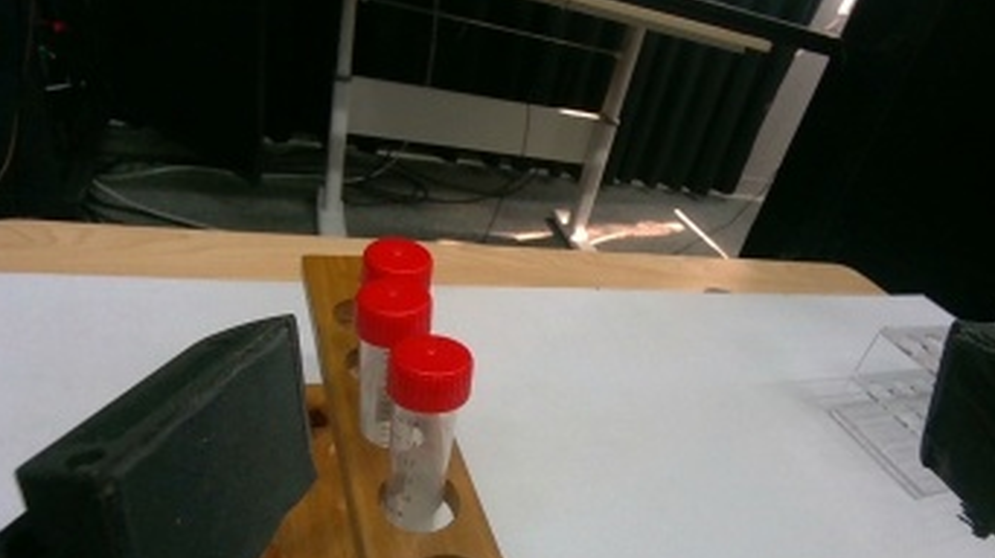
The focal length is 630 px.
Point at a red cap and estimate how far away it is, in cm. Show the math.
Pixel: (429, 358)
Edge pixels: (388, 373), (469, 373)
Span in the image = 469 - 388 = 81 px
Physical span ~ 1.9 cm
Distance from the camera = focal length * physical span / span in the image = 630 * 1.9 / 81 = 14.8 cm
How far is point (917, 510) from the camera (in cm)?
36.8
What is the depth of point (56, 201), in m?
1.25
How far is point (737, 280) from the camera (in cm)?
62.3
